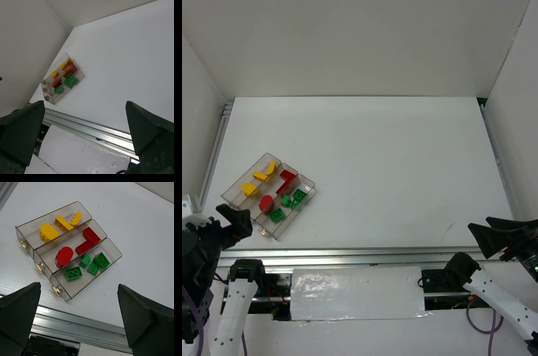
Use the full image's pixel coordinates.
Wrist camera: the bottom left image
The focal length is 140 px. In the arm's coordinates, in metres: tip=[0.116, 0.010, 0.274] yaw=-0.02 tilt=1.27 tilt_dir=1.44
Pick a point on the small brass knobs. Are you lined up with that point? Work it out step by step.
Small brass knobs: pixel (40, 267)
Where the gripper would land if it went straight down: (48, 310)
Gap right in the picture ≈ -0.038 m
Gap up in the picture ≈ 0.106 m
Picture right, in the arm's axes = (cos(yaw), sin(yaw)) = (cos(-0.02), sin(-0.02)) = (1.000, -0.020)
Picture up, in the arm's axes = (-sin(yaw), cos(yaw)) = (0.020, 1.000)
Move = gap right × picture right + gap up × picture up = -0.038 × (1.000, -0.020) + 0.106 × (0.020, 1.000) = (-0.036, 0.107) m
Goal = tip + move = (0.116, 0.010) + (-0.036, 0.107) = (0.080, 0.117) m
Length of the move = √((-0.036)² + 0.107²) = 0.113 m
Lined up (within 0.02 m)? 0.113 ≥ 0.02, so no
